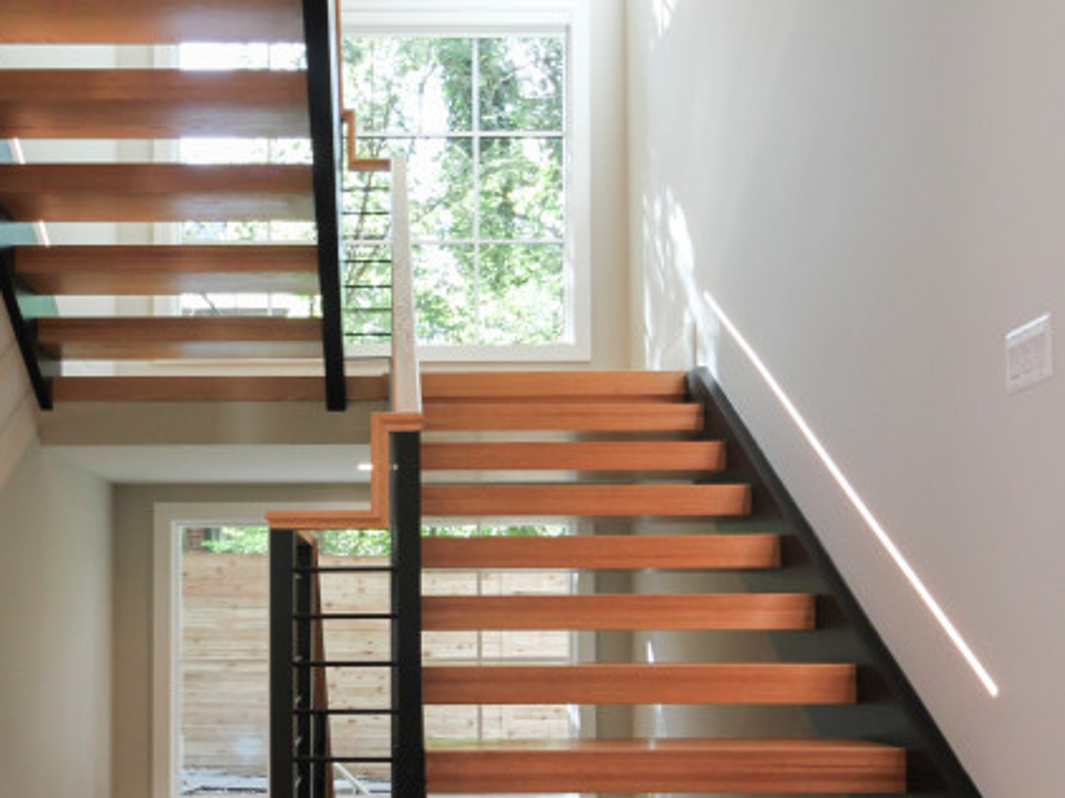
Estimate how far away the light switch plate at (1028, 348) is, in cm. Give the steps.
Endpoints: (1027, 321), (1030, 387)
Physical size ≈ 11.8 cm
Apparent size = √((1030 - 1027)² + (387 - 321)²) = 66 px
Focal length ≈ 1780 px
Distance from the camera = focal length × physical size / apparent size = 1780 × 11.8 / 66 = 318.2 cm
